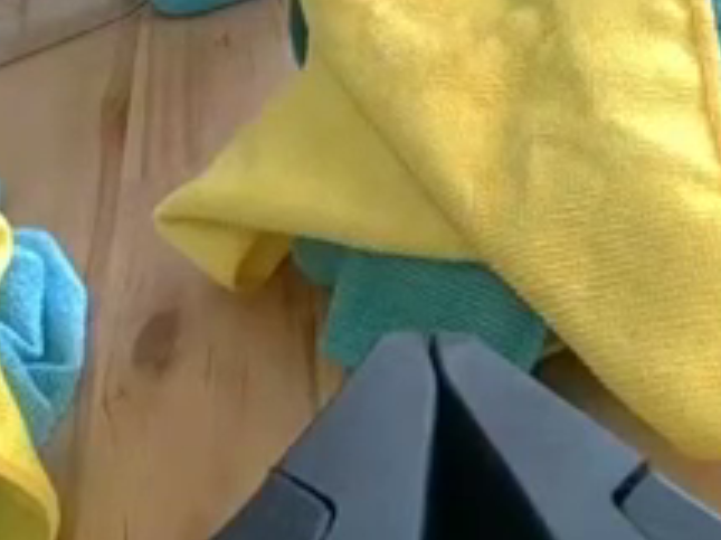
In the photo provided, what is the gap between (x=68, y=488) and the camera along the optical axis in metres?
0.338

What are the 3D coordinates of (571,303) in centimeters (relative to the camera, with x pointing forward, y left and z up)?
(25.3, -4.9, -0.7)

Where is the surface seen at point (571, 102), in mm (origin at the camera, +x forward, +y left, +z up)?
(280, -54, 44)

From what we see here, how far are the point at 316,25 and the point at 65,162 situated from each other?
0.204 meters

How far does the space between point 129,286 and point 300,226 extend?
0.112 meters

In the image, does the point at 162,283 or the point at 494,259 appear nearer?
the point at 494,259

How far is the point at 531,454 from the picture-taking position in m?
0.079

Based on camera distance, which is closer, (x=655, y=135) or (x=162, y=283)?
(x=655, y=135)

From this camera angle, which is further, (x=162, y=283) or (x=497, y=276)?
(x=162, y=283)

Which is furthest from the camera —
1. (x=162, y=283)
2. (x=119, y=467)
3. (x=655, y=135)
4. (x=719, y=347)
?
(x=162, y=283)

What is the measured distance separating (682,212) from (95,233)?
0.266m

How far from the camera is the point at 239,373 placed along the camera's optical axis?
1.150ft

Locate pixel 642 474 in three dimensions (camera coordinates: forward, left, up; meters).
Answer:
(0.077, -0.019, -0.014)

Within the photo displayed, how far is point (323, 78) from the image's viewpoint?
33.7 centimetres

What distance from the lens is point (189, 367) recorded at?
36.0 cm

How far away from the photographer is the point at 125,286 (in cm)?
40.8

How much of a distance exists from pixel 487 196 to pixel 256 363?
111mm

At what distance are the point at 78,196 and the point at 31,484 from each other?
190 millimetres

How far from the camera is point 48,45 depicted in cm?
61.0

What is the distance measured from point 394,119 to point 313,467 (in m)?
0.233

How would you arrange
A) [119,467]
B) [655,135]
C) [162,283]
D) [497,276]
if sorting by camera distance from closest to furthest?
[655,135], [497,276], [119,467], [162,283]

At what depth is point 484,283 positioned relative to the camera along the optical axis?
0.288 meters

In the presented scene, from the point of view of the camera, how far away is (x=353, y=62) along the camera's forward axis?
0.319 m
